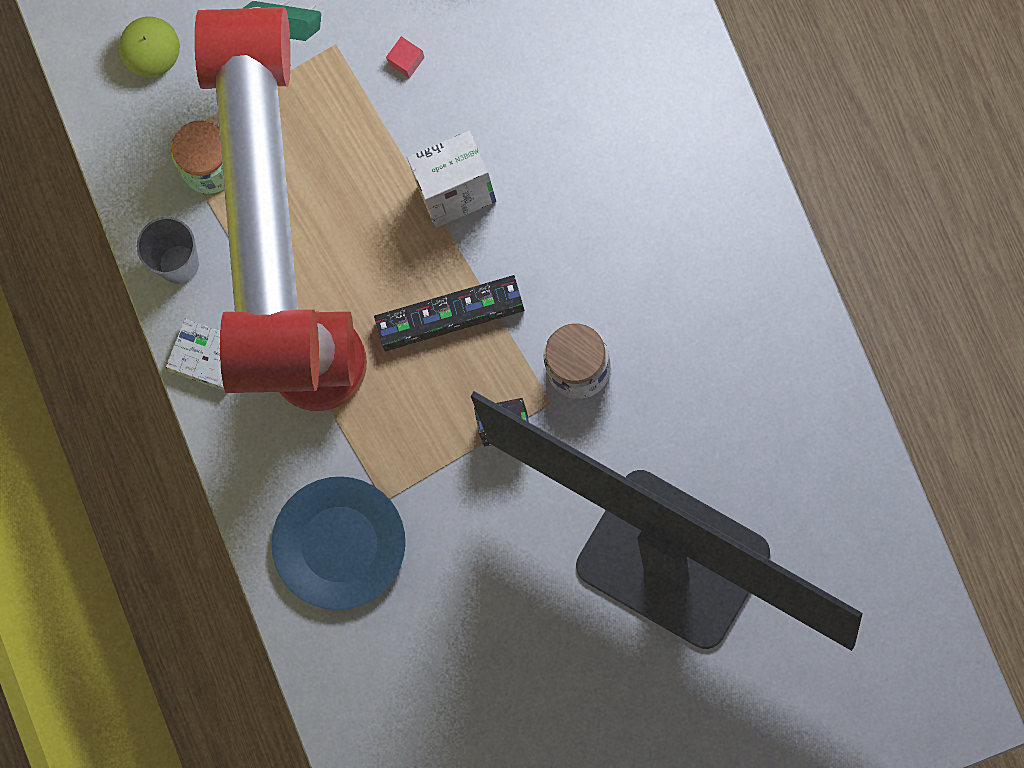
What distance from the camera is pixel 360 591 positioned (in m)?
4.86

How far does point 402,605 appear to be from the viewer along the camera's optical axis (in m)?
4.87

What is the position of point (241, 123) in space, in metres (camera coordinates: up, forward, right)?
(0.320, 4.505, -0.332)

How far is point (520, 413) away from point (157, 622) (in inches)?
43.52

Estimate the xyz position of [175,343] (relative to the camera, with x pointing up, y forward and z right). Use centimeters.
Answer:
(5.4, 492.8, -45.2)

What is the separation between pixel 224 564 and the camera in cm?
570.9

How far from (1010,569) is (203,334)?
1416 millimetres

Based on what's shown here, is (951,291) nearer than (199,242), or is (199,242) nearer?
(199,242)

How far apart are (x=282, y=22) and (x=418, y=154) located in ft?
1.11

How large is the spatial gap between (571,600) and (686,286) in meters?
0.45

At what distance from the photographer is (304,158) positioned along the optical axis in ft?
16.38

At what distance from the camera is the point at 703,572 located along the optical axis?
4.84m

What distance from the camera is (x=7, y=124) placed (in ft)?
19.24

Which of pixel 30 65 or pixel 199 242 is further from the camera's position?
pixel 30 65

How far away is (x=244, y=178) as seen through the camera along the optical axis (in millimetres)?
4474

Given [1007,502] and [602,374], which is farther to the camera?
[1007,502]

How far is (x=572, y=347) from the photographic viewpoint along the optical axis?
4814 mm
